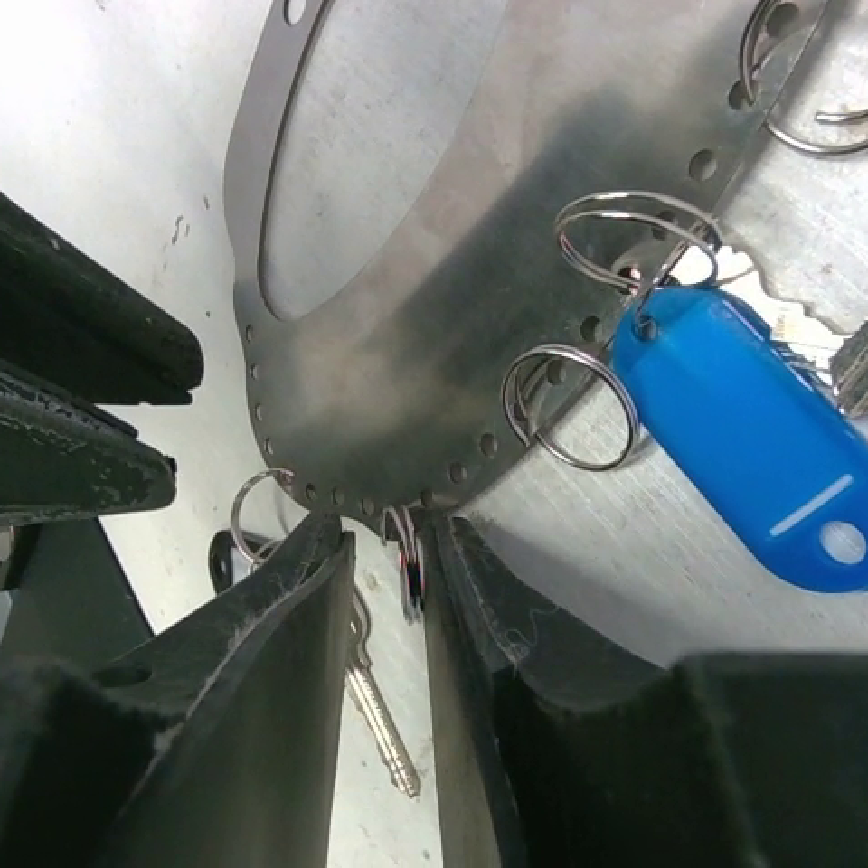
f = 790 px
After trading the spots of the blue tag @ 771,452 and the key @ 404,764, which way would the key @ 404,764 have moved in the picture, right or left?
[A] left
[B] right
B
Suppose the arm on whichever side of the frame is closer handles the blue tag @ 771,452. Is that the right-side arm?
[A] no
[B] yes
B
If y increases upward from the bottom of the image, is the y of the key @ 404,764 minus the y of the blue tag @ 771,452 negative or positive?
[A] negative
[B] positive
A
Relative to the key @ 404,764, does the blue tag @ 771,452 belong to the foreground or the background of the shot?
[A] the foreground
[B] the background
A
